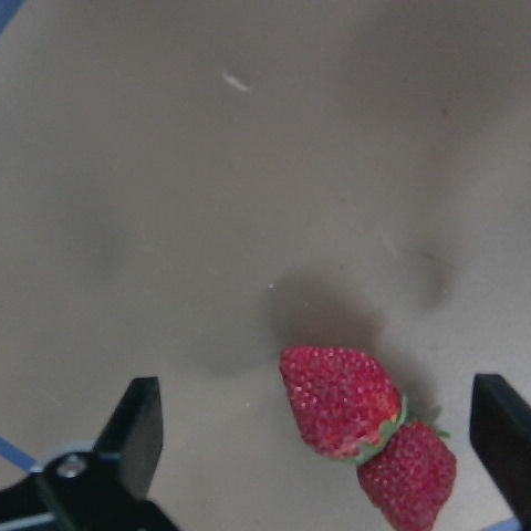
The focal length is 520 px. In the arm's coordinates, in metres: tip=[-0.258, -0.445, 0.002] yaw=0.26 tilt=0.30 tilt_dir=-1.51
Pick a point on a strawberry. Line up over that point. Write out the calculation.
Strawberry: pixel (408, 480)
Going straight down, the gripper lands at: (313, 389)
Offset right in the picture ≈ 0.029 m
Offset up in the picture ≈ -0.020 m
Picture right, in the arm's axes = (cos(yaw), sin(yaw)) = (cos(0.26), sin(0.26)) = (0.966, 0.257)
Picture up, in the arm's axes = (-sin(yaw), cos(yaw)) = (-0.257, 0.966)
Move = offset right · picture right + offset up · picture up = 0.029 · (0.966, 0.257) + (-0.020) · (-0.257, 0.966) = (0.033, -0.012) m
Target = tip + move = (-0.258, -0.445) + (0.033, -0.012) = (-0.225, -0.457) m
Distance to move = √(0.033² + (-0.012)²) = 0.035 m
Lined up already (within 0.02 m)? 0.035 ≥ 0.02, so no
